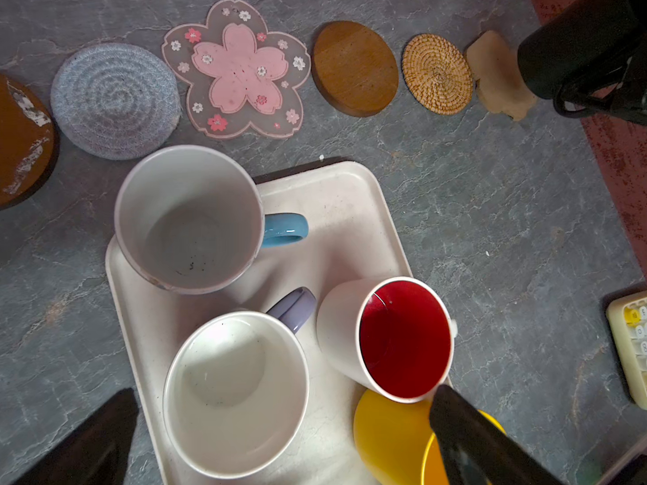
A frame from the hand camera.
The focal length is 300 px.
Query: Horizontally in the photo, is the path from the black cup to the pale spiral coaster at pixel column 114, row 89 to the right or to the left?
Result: Left
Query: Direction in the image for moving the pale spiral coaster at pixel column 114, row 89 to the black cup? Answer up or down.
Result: Up
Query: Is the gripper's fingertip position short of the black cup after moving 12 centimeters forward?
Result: Yes
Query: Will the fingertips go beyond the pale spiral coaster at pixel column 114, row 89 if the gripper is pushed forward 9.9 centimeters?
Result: No
